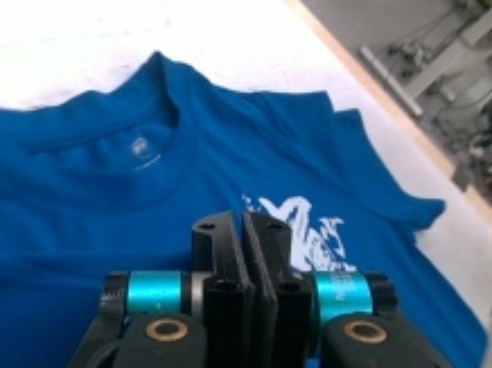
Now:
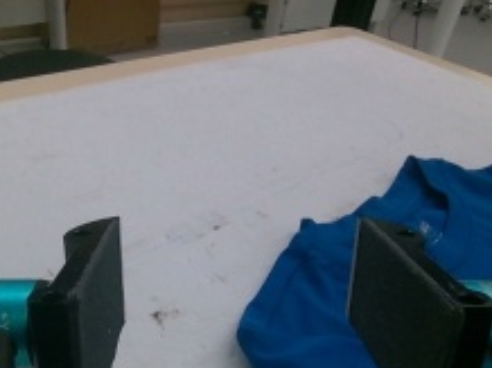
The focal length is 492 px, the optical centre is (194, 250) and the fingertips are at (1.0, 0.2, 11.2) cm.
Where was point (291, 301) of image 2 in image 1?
out of view
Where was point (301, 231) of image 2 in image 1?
out of view
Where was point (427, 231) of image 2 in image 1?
[140, 150]
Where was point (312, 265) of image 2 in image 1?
out of view
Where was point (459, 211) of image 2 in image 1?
[188, 133]
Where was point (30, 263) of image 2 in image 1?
out of view
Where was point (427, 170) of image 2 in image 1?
[170, 75]
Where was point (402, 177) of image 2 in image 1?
[141, 75]
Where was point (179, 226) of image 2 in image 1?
out of view
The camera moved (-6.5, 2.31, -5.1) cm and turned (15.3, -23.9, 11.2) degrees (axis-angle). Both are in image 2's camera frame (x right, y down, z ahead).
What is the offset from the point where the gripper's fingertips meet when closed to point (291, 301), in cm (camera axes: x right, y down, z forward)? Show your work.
Match in image 1: out of view, so can't triangulate
Estimated depth ≈ 23.7 cm
Right of the camera = (x - centre x) * depth / focal length = (291 - 194) * 23.7 / 492 = 4.7 cm
Down from the camera = (y - centre y) * depth / focal length = (301 - 250) * 23.7 / 492 = 2.5 cm
From the fingertips = (right, down, depth) - fingertips = (4.7, 2.5, 23.7) - (1.0, 0.2, 11.2) = (3.7, 2.3, 12.5) cm
Would the fingertips close on that exact spot? no
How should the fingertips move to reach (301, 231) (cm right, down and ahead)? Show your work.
Match in image 1: out of view, so can't triangulate
Estimated depth ≈ 26.6 cm
Right of the camera = (x - centre x) * depth / focal length = (301 - 194) * 26.6 / 492 = 5.8 cm
Down from the camera = (y - centre y) * depth / focal length = (231 - 250) * 26.6 / 492 = -1.0 cm
From the fingertips = (right, down, depth) - fingertips = (5.8, -1.0, 26.6) - (1.0, 0.2, 11.2) = (4.8, -1.2, 15.4) cm
Would the fingertips close on that exact spot? no
